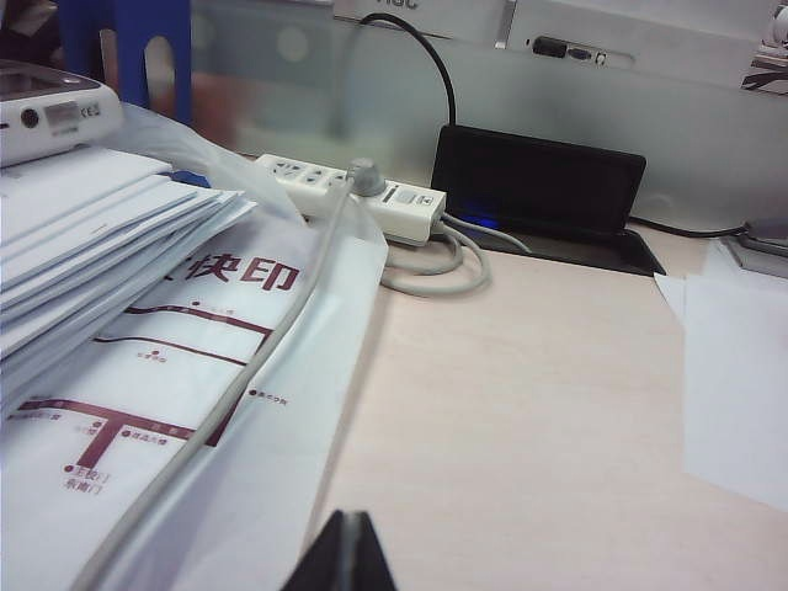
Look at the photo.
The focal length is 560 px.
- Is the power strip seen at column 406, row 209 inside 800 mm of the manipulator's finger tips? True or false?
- True
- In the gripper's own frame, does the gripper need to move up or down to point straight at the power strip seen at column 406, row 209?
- Down
